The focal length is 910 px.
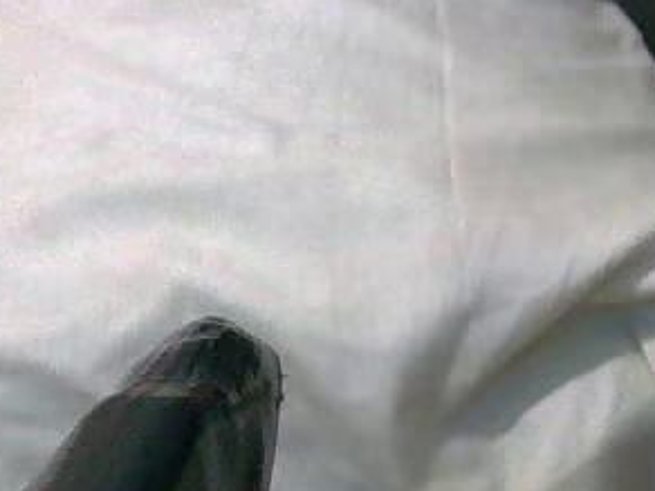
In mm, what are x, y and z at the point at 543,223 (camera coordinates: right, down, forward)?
(61, -6, 251)

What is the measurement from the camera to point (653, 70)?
37.0cm

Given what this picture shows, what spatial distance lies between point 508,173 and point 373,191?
0.132ft

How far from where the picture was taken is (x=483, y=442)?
24.3 cm

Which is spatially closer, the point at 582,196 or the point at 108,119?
the point at 582,196

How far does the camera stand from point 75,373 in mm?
251

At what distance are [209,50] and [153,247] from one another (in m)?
0.093

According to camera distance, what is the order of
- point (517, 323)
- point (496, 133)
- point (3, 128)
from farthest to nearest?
1. point (3, 128)
2. point (496, 133)
3. point (517, 323)

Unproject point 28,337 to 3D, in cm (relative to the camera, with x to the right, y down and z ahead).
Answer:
(-7.8, 2.5, 25.6)

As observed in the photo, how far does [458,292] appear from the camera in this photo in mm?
239

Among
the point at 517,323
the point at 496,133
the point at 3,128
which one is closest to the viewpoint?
the point at 517,323

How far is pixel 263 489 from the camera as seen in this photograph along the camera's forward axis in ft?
0.332

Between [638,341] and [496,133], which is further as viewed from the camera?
[496,133]

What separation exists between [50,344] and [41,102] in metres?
0.105

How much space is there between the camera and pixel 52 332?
0.255 m

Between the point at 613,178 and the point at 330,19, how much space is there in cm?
12.1

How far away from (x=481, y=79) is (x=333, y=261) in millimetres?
100

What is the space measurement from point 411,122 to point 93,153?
9.7cm

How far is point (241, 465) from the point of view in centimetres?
8.6

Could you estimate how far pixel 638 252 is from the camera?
0.796 feet

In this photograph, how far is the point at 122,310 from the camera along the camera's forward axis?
0.252m

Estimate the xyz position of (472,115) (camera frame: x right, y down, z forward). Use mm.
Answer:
(46, -41, 290)

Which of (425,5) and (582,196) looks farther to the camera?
(425,5)
